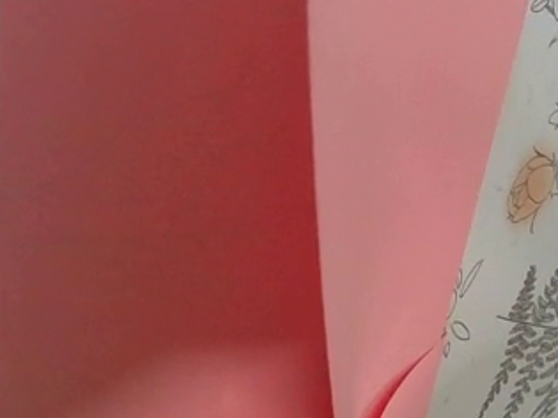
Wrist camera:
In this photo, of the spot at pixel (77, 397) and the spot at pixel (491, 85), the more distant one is the spot at pixel (491, 85).
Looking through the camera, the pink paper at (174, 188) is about 0.093 metres away.
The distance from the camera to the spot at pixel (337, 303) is 0.122 metres.
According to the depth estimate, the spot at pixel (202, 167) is 0.095 metres from the camera.
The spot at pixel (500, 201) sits 0.152 metres from the camera.
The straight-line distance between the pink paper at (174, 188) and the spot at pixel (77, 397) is 0.032 metres.
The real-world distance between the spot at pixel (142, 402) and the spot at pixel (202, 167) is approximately 0.036 metres.
